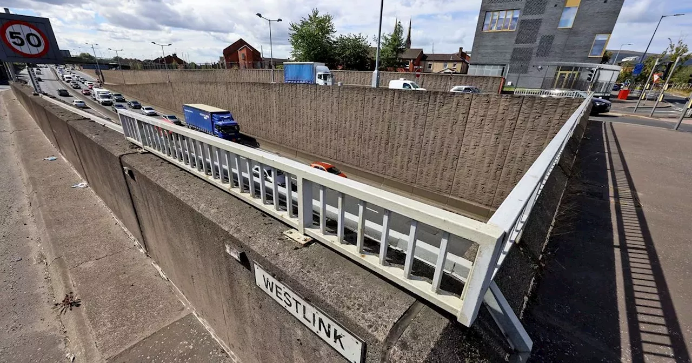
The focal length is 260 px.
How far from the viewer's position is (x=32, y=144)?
10633 millimetres

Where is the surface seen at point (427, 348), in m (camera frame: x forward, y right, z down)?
(1.33, 0.43, 0.87)

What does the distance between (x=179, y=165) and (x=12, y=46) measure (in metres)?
13.0

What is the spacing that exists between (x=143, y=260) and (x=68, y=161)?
7.20 m

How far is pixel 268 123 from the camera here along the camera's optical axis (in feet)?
58.0

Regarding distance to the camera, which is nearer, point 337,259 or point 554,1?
point 337,259

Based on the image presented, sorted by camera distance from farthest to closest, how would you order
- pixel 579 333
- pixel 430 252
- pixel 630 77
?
pixel 630 77
pixel 579 333
pixel 430 252

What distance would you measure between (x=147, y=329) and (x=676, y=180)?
38.5 ft

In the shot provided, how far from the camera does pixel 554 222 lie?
423 centimetres

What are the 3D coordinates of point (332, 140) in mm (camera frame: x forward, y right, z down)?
(13977, -723, -2259)

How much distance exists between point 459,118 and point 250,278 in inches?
357

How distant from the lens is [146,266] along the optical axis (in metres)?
4.41

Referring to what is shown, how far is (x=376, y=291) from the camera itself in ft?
5.48

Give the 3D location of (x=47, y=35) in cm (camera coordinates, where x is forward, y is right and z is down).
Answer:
(1057, -1234, -604)

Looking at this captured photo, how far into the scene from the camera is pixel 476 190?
944 centimetres

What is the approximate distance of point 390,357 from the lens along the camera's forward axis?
1.35 meters

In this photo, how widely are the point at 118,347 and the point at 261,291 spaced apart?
2572mm

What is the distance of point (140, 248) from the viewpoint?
188 inches

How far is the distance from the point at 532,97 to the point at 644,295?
22.0ft

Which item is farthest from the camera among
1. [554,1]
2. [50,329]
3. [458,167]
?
[554,1]

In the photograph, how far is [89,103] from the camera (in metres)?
37.6

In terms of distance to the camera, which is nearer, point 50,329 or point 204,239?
point 204,239

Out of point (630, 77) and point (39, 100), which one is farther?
point (630, 77)
